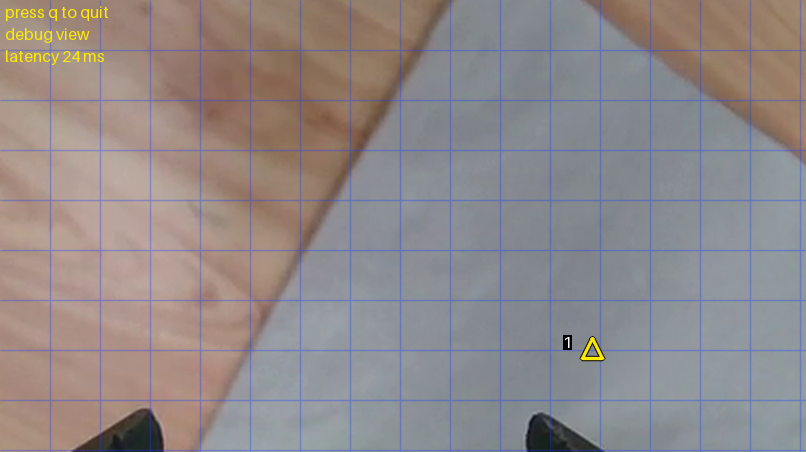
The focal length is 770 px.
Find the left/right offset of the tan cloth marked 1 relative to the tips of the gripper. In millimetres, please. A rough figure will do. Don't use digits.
eighty-four millimetres to the right
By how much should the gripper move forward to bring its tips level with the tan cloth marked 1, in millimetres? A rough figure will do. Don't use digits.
eighty-five millimetres
